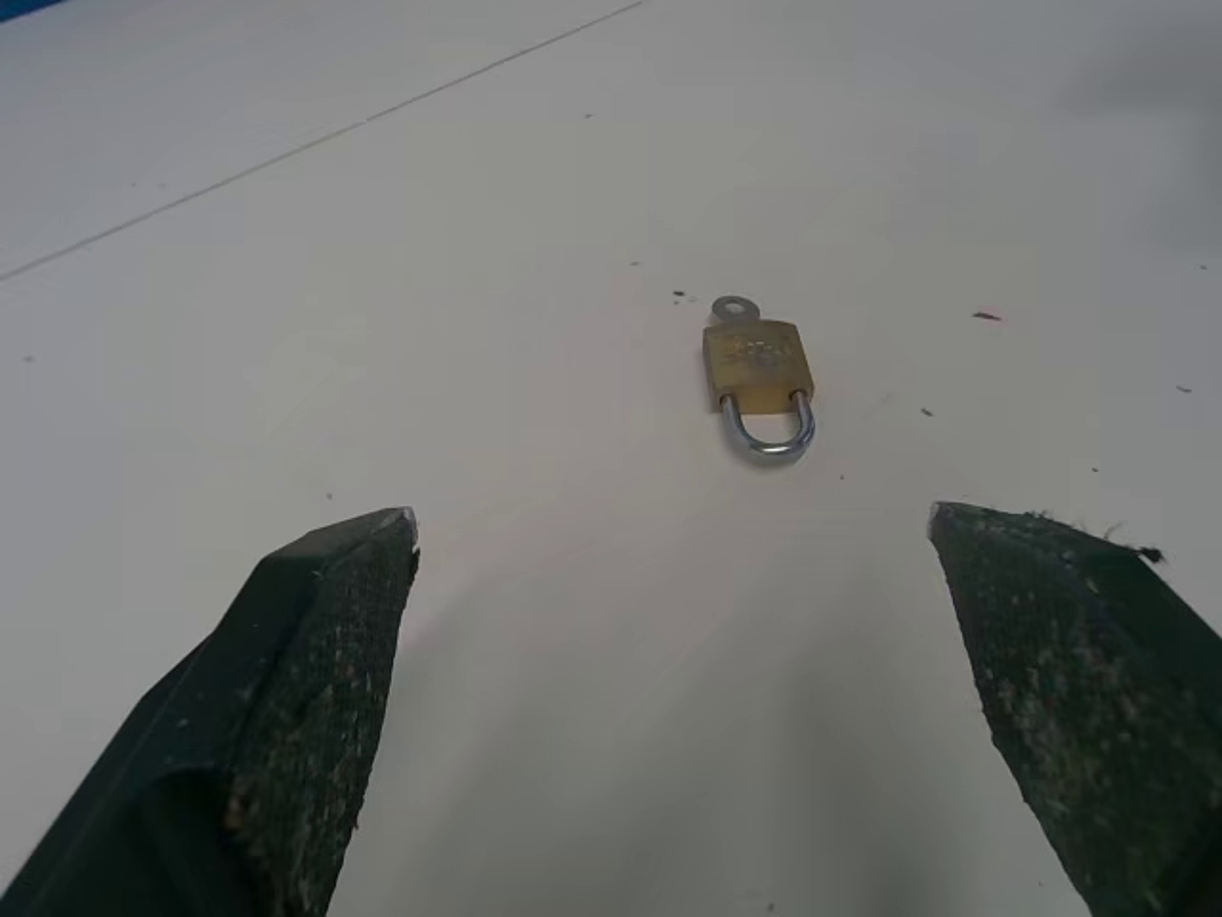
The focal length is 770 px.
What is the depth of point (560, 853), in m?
0.11
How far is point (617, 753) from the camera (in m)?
0.12
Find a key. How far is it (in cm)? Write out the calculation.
Pixel: (734, 308)
Edges: (711, 309), (758, 309)
Size in pixels = 758 − 711 = 47 px
Real size ≈ 1.2 cm
Distance from the camera = focal length × real size / size in pixels = 770 × 1.2 / 47 = 19.7 cm
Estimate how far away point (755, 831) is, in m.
0.11
